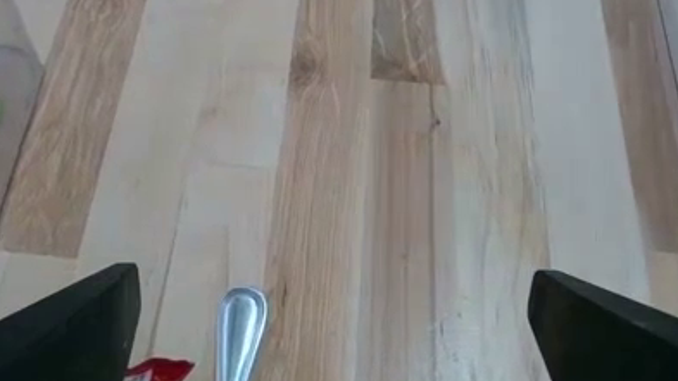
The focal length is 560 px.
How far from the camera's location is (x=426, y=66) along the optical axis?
31.5 cm

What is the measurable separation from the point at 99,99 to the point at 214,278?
11.9 cm

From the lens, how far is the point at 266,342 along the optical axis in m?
0.244

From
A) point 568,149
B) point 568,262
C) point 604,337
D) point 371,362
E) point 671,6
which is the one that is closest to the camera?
point 604,337

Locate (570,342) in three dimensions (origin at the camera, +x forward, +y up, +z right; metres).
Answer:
(0.096, -0.025, 0.038)

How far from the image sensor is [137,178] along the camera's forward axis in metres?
0.271

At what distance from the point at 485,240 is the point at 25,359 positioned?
0.768 feet

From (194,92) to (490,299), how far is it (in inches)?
7.14

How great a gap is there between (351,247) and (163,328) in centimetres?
9.3

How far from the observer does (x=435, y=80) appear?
1.022ft

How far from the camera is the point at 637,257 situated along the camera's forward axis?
0.906 feet

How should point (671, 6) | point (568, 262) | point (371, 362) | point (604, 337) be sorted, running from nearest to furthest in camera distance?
point (604, 337) → point (371, 362) → point (568, 262) → point (671, 6)

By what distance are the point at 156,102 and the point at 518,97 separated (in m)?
0.193

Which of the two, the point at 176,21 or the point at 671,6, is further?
the point at 671,6

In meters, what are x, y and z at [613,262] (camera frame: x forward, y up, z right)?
(0.274, -0.034, 0.127)

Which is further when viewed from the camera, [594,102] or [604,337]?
[594,102]

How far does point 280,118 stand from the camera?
11.54 inches

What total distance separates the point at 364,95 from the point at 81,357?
242 mm

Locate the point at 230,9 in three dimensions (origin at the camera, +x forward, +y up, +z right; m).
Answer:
(0.322, 0.105, -0.063)

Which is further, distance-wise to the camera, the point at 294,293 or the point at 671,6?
the point at 671,6

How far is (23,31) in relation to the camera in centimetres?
30.2

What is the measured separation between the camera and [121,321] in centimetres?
9.5

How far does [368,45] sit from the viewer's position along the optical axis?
1.043 ft
